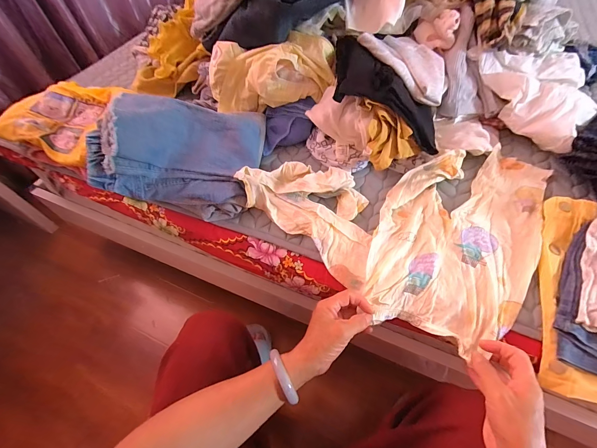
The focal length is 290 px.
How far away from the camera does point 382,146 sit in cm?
49.4

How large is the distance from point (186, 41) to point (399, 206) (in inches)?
27.33

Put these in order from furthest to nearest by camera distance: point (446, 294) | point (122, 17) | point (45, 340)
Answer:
point (122, 17) > point (45, 340) > point (446, 294)

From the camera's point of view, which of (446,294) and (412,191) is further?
(412,191)

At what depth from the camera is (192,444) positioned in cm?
32.9

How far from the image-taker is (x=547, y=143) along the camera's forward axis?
0.532 metres

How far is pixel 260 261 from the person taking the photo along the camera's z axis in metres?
0.515

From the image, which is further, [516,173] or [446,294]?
[516,173]

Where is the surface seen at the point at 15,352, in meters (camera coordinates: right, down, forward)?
(-0.973, 0.443, 0.986)

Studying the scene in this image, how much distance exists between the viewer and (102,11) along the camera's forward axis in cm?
151.2

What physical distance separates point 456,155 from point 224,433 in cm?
55.8

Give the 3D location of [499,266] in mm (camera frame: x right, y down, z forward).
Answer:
(299, 64, 426)

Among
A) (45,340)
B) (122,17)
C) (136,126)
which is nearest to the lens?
(136,126)

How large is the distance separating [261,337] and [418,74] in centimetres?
78.0

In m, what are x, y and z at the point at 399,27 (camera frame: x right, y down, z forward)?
(0.211, -0.411, 0.598)

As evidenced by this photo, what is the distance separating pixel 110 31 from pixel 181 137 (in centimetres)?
161.2

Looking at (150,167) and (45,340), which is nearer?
(150,167)

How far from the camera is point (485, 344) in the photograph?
0.383 metres

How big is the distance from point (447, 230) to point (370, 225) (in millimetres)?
120

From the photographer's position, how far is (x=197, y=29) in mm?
645

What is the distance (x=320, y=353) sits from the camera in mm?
361

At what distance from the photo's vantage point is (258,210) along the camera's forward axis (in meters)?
0.524

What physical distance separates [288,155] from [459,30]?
16.18 inches
